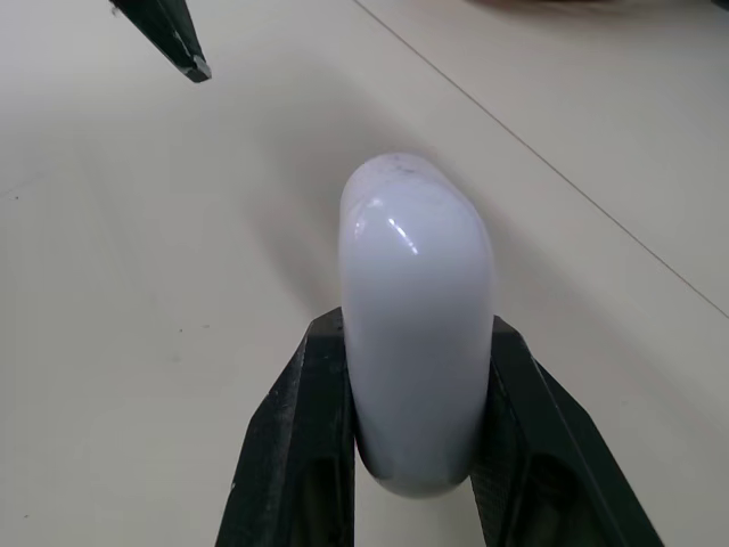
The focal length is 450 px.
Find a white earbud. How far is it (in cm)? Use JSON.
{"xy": [416, 259], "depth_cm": 5.8}
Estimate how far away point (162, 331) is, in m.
0.177
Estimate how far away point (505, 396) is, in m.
0.064
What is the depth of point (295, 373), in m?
0.068
